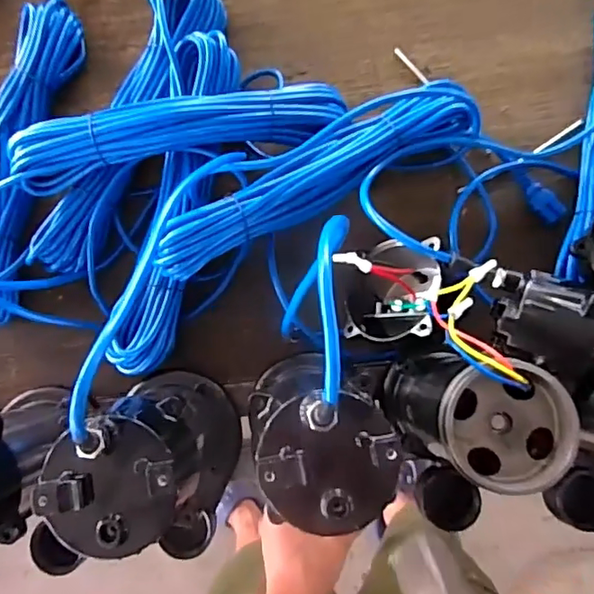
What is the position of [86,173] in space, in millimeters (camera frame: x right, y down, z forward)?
(-215, -127, 527)

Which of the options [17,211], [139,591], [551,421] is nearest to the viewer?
[551,421]

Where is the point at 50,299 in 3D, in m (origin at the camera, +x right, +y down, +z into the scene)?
(-0.268, 0.001, 0.564)

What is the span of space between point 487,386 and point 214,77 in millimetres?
390

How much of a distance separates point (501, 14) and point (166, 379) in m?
0.56

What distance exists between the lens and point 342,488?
32.9 centimetres

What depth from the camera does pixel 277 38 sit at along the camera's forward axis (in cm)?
60.7

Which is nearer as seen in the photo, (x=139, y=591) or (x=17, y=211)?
(x=17, y=211)

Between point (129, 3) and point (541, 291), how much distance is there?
550 millimetres

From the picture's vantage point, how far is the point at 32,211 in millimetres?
552

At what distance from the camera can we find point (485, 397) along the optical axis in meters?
0.40

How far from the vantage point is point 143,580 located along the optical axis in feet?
4.17

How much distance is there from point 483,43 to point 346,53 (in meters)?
0.16

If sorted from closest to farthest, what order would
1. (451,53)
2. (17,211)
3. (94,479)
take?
(94,479)
(17,211)
(451,53)

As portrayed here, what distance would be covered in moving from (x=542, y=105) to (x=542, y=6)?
0.14m

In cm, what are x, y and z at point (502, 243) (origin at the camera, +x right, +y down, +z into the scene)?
(21.4, -5.8, 58.1)

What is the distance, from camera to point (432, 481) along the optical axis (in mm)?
526

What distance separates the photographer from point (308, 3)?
60.3 centimetres

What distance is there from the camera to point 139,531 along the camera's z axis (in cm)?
32.7

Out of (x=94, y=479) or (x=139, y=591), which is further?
(x=139, y=591)

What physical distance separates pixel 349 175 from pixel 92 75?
32.4cm

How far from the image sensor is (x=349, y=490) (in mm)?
330
